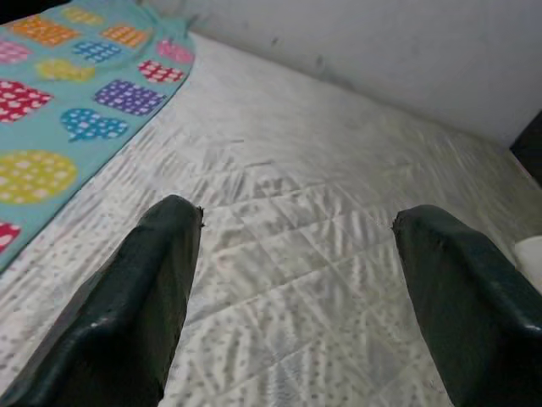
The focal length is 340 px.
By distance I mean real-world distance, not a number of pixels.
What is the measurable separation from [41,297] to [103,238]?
4.59 inches

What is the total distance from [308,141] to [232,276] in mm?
524

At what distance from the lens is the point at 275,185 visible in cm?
75.6

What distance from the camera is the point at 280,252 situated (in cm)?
61.4

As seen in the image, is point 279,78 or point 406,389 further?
point 279,78

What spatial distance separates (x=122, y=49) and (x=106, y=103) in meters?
0.304

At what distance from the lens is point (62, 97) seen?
0.759 metres

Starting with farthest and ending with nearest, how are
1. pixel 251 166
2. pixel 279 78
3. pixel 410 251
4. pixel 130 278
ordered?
pixel 279 78
pixel 251 166
pixel 410 251
pixel 130 278

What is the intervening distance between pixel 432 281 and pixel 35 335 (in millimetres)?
469

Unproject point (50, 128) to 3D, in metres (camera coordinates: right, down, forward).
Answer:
(-0.430, -0.140, 0.677)

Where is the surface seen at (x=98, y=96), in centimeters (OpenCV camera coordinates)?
(-39.9, -24.2, 80.6)

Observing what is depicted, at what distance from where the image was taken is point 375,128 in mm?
1161

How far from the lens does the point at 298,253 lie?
0.624 metres

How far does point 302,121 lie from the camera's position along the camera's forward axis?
1.033 metres

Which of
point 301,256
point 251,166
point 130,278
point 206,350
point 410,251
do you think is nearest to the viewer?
point 130,278

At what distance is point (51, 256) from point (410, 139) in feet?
3.578

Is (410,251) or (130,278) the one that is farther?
(410,251)

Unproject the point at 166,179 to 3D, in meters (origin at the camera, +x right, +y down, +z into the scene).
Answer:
(-0.199, -0.040, 0.668)

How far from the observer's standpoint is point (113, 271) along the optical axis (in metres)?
0.063

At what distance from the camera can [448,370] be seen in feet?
0.245

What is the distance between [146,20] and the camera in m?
1.196

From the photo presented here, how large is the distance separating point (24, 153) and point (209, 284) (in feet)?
1.349

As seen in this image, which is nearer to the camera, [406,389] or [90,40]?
[406,389]
